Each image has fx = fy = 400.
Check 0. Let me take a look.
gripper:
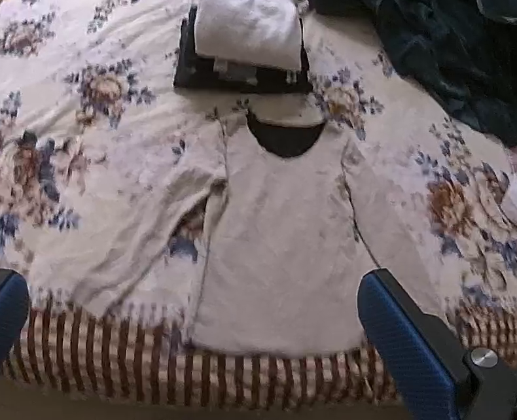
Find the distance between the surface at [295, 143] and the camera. 856 mm
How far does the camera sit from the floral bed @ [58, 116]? 818 mm
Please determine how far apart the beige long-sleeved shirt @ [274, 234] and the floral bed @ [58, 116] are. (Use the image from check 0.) 554 mm
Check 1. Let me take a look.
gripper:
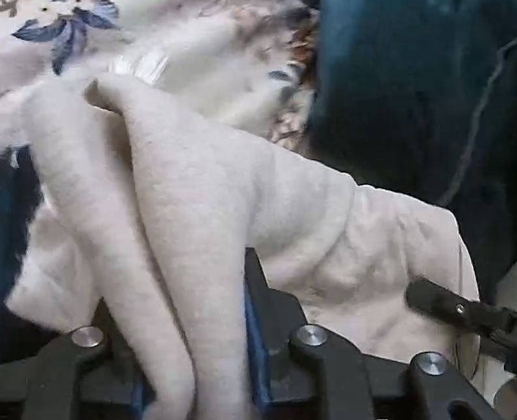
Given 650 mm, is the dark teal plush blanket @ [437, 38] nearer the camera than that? yes
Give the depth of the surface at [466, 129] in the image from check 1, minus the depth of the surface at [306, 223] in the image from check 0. -269 mm
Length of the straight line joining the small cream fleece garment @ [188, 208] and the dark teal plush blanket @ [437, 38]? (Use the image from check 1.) 523 mm
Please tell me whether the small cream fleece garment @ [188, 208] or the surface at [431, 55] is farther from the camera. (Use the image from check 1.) the surface at [431, 55]
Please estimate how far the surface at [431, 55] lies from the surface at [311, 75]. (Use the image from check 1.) 171 mm
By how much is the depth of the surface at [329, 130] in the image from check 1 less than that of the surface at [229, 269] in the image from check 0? 239 mm
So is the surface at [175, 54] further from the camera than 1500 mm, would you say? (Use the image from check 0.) no
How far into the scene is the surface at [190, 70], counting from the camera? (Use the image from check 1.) 396 mm
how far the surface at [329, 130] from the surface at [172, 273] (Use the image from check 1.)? 420 mm
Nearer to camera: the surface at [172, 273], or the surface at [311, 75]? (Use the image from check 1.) the surface at [172, 273]
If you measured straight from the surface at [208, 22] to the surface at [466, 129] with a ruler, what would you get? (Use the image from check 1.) 379 mm
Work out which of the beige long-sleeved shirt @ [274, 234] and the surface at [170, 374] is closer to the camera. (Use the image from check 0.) the surface at [170, 374]
